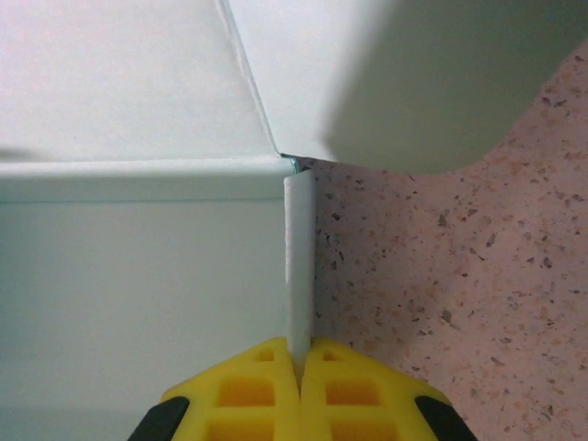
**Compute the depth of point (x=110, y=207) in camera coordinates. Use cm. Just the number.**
13.4

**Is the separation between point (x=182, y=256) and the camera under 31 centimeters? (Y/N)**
Y.

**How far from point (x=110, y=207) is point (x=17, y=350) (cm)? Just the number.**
6.9

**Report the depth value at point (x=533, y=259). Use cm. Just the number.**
11.3

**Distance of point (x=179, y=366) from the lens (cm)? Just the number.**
13.0

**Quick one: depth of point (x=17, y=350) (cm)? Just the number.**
14.0

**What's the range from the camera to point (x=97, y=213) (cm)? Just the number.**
13.5

